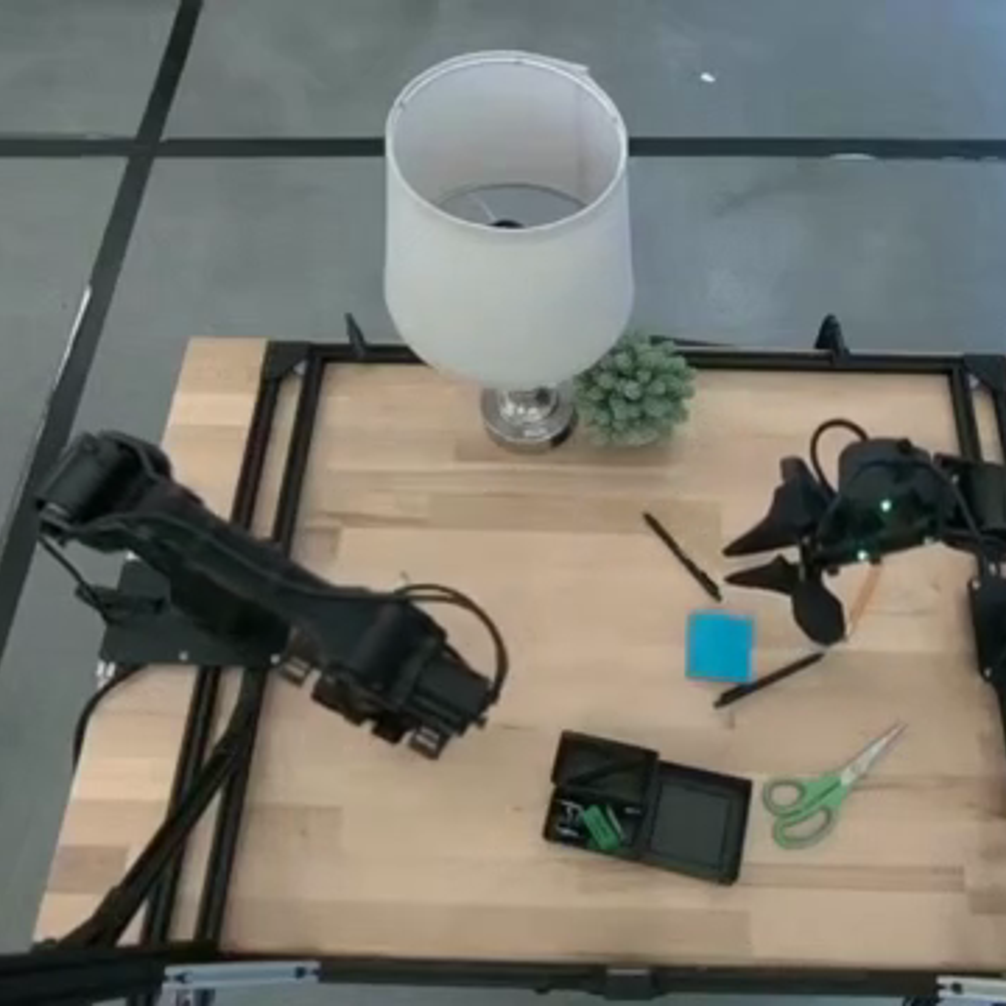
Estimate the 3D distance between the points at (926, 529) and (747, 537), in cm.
17.5
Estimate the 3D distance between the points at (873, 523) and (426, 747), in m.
0.469
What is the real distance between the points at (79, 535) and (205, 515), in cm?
9.0
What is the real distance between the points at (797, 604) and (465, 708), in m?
0.305
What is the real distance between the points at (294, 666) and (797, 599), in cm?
47.7
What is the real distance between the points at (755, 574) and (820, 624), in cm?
8.9
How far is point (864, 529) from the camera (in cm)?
80.5
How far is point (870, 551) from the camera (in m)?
0.813
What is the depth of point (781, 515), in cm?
79.4
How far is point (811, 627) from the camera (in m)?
0.797
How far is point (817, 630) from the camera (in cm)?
80.1
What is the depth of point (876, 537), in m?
0.803
